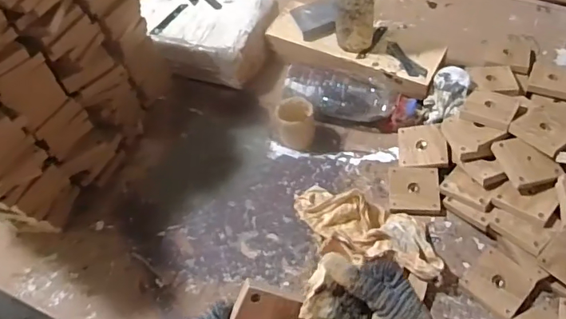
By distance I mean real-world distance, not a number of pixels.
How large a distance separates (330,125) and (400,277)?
1.676 ft

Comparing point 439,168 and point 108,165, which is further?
point 108,165

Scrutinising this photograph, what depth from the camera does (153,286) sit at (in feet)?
2.426

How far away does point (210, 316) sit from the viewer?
1.372ft

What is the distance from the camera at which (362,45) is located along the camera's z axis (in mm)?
880

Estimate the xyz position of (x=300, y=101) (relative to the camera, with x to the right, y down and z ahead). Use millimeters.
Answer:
(32, -99, 839)

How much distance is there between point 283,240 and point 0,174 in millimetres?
404

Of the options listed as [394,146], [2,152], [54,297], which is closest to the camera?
[2,152]

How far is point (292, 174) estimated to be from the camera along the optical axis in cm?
84.7

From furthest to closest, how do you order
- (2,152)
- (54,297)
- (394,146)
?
(394,146) > (54,297) > (2,152)

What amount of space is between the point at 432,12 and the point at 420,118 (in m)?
0.305

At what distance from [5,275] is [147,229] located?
21.8 cm

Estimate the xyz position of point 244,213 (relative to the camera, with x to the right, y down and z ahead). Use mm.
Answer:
(-62, 90, 809)

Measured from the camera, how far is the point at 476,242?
0.734 meters

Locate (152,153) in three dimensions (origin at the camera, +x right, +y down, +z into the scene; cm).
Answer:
(-23.6, -1.0, 90.5)

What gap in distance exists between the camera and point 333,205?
755 mm

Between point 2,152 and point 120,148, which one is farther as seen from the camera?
point 120,148

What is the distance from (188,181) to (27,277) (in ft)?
0.916

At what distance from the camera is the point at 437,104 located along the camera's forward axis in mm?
845

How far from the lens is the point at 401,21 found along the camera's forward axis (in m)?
1.055

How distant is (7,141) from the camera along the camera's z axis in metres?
0.665

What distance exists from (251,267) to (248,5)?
1.686 ft

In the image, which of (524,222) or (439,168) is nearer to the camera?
(524,222)
